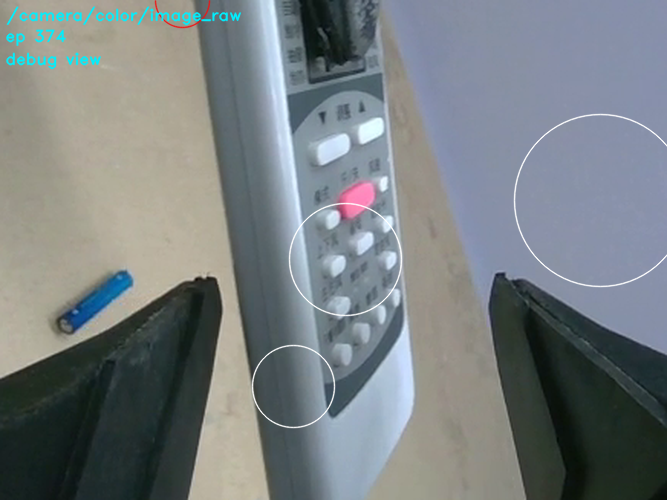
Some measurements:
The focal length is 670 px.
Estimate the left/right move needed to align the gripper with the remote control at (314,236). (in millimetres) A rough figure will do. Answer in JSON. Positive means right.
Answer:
{"right_mm": -8}
